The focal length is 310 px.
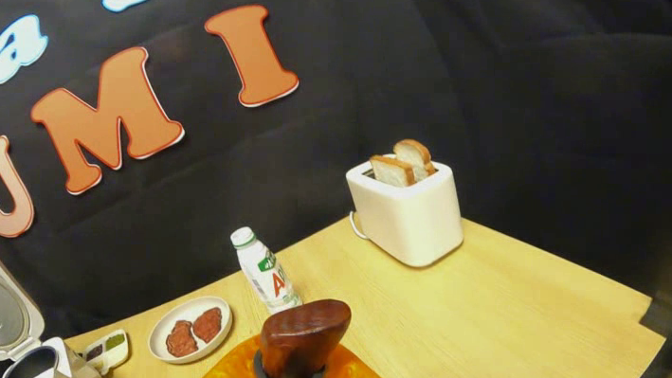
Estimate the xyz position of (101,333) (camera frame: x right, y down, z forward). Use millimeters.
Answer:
(-628, 462, 557)

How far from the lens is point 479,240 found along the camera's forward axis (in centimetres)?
47.0

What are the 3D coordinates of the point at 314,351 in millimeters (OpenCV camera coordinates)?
(-5, 64, 92)

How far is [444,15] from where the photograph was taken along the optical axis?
71.8 centimetres

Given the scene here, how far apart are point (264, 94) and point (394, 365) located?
0.682 meters

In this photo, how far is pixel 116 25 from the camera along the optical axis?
0.506 metres

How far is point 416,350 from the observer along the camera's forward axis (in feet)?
1.032

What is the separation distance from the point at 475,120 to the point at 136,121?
924 mm

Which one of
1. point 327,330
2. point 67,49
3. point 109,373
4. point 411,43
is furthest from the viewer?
point 411,43

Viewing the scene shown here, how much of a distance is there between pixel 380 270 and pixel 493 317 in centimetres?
23.1

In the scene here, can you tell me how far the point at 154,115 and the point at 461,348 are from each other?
2.535 feet

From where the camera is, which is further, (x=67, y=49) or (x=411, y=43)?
(x=411, y=43)

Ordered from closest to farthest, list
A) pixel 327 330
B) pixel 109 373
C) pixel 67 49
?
pixel 327 330 → pixel 109 373 → pixel 67 49

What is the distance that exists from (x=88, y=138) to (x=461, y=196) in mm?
1086

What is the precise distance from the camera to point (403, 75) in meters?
0.798

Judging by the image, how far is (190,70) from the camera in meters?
0.614

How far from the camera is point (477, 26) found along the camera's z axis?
25.68 inches

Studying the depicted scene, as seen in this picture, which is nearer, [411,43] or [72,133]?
[72,133]

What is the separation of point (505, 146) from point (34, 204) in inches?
53.14

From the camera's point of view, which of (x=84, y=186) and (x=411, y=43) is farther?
(x=411, y=43)

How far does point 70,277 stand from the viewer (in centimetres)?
60.7

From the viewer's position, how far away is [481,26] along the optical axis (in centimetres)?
64.3

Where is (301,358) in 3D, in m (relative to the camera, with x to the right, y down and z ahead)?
(-0.010, 0.068, 0.091)
